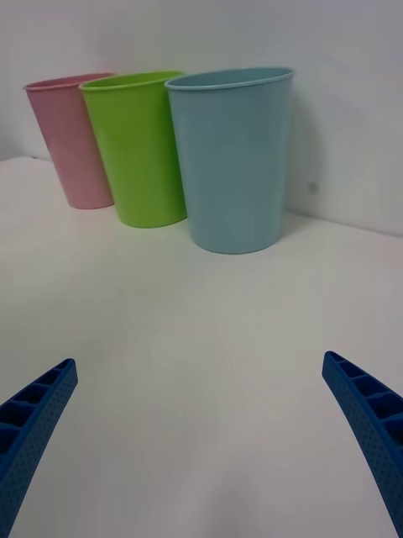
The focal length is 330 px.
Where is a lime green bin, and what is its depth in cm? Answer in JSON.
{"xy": [139, 147], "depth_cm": 49.3}
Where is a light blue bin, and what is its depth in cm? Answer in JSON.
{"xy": [234, 160], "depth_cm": 40.4}
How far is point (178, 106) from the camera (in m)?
0.392
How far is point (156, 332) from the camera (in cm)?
37.3
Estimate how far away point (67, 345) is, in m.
0.367
